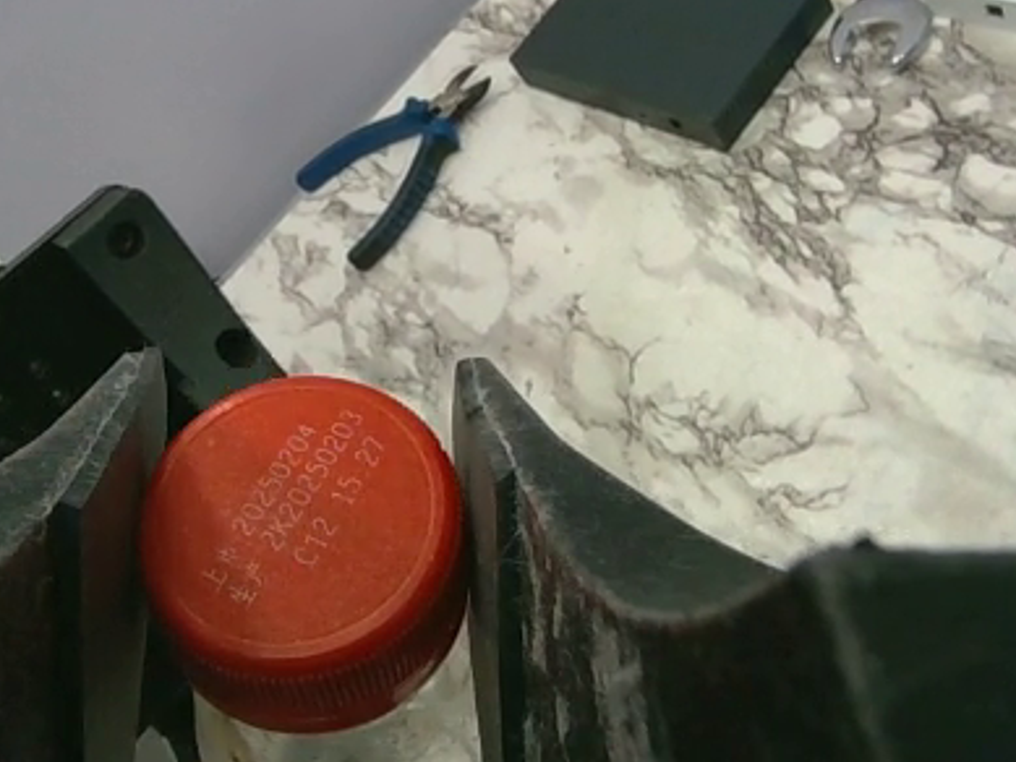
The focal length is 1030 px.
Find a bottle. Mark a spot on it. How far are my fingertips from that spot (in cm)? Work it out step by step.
Where the fingertips would meet: at (323, 384), depth ≈ 14.9 cm
Bottle: at (306, 515), depth ≈ 12.0 cm
Ahead = object depth − fingertip depth = 12.0 − 14.9 = -2.9 cm
Right of the fingertips ≈ -0.1 cm
Down from the fingertips ≈ 1.2 cm
Total distance = √(ahead² + right² + down²) = √((-2.9)² + (-0.1)² + 1.2²) = 3.1 cm
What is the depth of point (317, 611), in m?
0.112
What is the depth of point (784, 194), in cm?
50.3
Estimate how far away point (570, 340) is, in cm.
53.0
